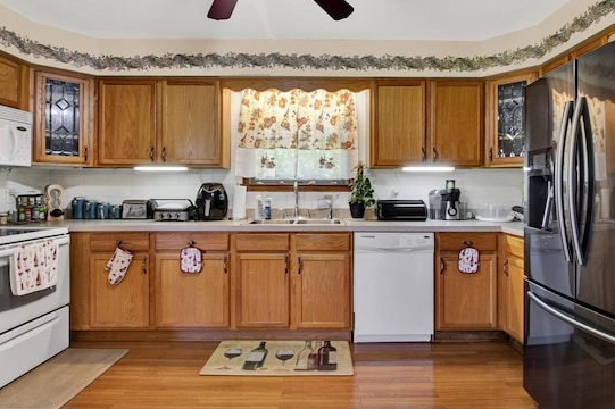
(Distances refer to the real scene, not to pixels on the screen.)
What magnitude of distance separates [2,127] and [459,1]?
324 centimetres

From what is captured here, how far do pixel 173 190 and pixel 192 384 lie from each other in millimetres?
1712

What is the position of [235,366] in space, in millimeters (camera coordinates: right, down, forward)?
(-471, 1074, 2452)

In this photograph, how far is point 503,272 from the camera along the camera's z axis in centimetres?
271

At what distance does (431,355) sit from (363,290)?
2.16 ft

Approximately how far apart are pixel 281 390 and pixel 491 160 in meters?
2.38

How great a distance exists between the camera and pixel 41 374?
7.88 feet

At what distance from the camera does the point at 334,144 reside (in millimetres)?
3291

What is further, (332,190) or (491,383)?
(332,190)

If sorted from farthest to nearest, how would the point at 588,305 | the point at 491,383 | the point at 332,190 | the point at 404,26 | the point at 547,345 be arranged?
the point at 332,190 → the point at 404,26 → the point at 491,383 → the point at 547,345 → the point at 588,305

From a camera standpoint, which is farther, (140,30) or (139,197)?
(139,197)

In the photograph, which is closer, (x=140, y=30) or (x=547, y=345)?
(x=547, y=345)

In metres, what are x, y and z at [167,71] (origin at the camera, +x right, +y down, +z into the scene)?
(-1.16, -1.12, 3.00)

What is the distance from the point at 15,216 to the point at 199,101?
176 cm

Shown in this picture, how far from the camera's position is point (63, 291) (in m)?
2.72

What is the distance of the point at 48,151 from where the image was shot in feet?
9.49

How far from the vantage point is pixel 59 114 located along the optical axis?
9.63ft

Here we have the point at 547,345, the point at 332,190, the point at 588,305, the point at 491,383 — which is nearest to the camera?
the point at 588,305

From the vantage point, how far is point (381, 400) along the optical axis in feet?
6.78

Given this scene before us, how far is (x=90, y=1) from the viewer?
8.08 feet

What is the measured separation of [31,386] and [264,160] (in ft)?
7.29

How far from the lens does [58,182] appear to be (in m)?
3.35

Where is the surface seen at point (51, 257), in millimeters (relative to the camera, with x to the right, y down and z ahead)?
(-1726, 353, 2519)
